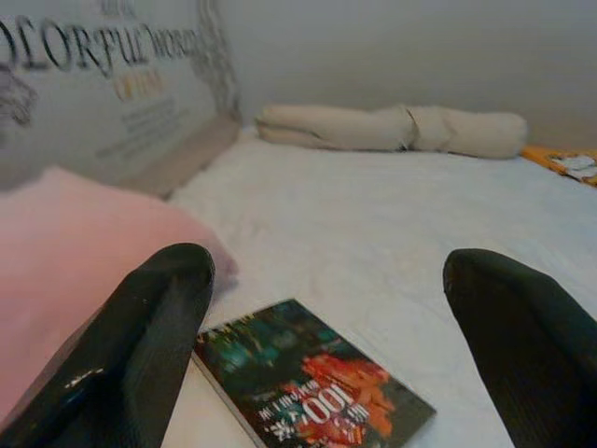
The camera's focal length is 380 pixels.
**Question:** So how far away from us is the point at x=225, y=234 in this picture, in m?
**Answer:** 0.646 metres

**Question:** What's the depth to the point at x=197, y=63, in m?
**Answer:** 1.046 metres

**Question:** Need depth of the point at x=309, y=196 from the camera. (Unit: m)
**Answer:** 0.819 metres

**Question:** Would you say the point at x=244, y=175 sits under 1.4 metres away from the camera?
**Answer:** yes

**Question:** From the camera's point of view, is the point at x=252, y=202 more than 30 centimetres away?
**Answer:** yes

